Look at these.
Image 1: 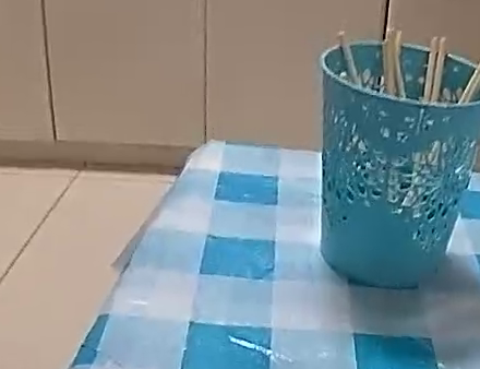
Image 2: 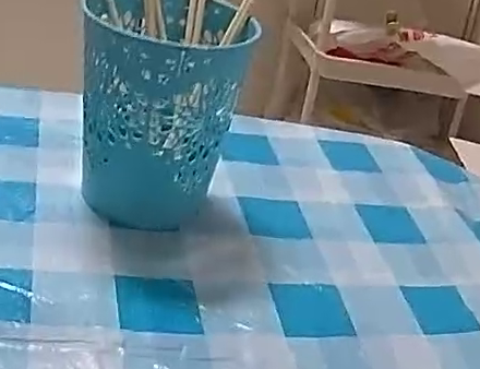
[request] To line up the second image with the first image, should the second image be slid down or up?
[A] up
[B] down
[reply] [B]
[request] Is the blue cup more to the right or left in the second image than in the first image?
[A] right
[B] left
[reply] [B]
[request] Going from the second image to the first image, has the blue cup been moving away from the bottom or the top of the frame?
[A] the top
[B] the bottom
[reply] [A]
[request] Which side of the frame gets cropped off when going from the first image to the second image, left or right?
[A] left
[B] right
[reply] [A]
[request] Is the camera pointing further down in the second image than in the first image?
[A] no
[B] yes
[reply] [B]
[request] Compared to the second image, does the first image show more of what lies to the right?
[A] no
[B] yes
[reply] [A]
